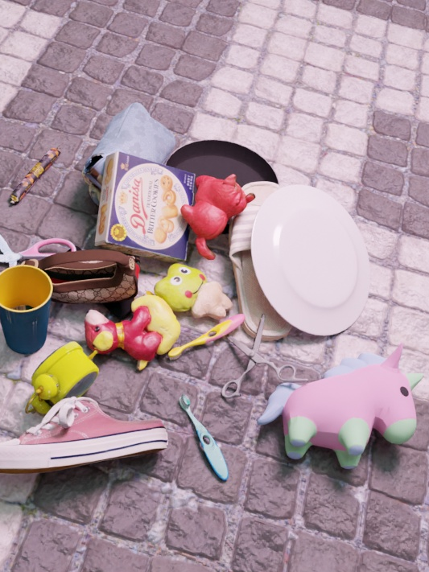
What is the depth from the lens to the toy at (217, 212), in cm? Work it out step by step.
Edges: (240, 186), (197, 251)
True span across the view ≈ 12.1 cm
Apparent span = sqrt((240 - 197)^2 + (251 - 186)^2) = 78 px
Focal length ≈ 740 px
Distance = focal length * true span / apparent span = 740 * 12.1 / 78 = 114.8 cm
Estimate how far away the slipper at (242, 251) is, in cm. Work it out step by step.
Edges: (250, 182), (264, 340)
True span across the view ≈ 25.0 cm
Apparent span = sqrt((264 - 250)^2 + (340 - 182)^2) = 159 px
Distance = focal length * true span / apparent span = 740 * 25.0 / 159 = 116.4 cm
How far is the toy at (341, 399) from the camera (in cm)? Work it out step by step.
Edges: (284, 431), (423, 376)
True span across the view ≈ 20.6 cm
Apparent span = sqrt((423 - 284)^2 + (431 - 376)^2) = 149 px
Distance = focal length * true span / apparent span = 740 * 20.6 / 149 = 102.3 cm
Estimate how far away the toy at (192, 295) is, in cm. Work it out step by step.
Edges: (165, 276), (224, 317)
True span across the view ≈ 11.1 cm
Apparent span = sqrt((224 - 165)^2 + (317 - 276)^2) = 72 px
Distance = focal length * true span / apparent span = 740 * 11.1 / 72 = 114.1 cm
